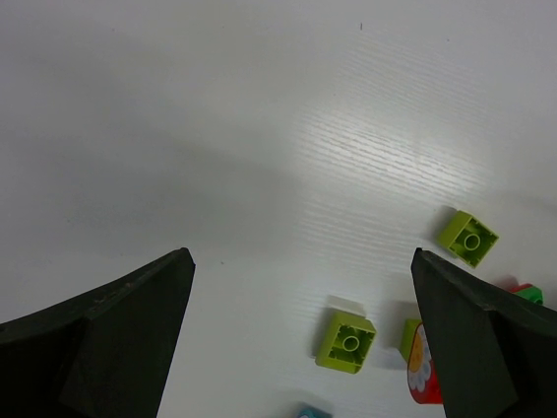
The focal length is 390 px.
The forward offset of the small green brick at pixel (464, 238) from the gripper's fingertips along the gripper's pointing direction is 0.089 metres.
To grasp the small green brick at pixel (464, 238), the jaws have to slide right.
